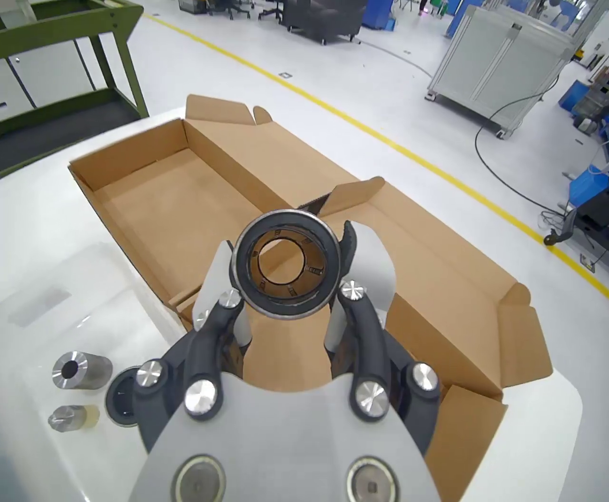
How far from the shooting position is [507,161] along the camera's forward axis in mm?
1846

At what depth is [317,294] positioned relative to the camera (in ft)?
0.341

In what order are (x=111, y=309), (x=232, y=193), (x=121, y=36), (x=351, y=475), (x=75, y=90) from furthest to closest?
1. (x=75, y=90)
2. (x=121, y=36)
3. (x=232, y=193)
4. (x=111, y=309)
5. (x=351, y=475)

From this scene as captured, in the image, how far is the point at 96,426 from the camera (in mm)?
240

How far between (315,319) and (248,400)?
0.919ft

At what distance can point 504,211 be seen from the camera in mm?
1460

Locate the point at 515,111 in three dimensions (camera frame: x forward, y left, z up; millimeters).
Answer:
(1847, -1972, 1175)

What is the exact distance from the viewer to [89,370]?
0.231 m

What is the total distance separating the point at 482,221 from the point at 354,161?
0.903 m

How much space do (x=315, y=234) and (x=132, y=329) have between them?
1.044 feet

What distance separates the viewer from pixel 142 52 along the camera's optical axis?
7.023ft

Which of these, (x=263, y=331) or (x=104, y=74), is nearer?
(x=263, y=331)

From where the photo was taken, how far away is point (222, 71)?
81.42 inches

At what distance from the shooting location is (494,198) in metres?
1.525

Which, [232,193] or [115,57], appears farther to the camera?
[115,57]

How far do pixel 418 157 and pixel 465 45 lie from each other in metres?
1.253

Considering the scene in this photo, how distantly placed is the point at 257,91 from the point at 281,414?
2.298 meters

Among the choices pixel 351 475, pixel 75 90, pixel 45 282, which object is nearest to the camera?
pixel 351 475

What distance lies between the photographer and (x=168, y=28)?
2659 mm

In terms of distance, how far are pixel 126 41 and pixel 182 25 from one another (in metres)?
3.217

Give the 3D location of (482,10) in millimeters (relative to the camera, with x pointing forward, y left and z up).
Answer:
(1608, -1548, 1912)

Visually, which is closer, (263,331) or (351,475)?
(351,475)

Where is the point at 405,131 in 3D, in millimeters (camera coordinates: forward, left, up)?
(1873, -932, 944)
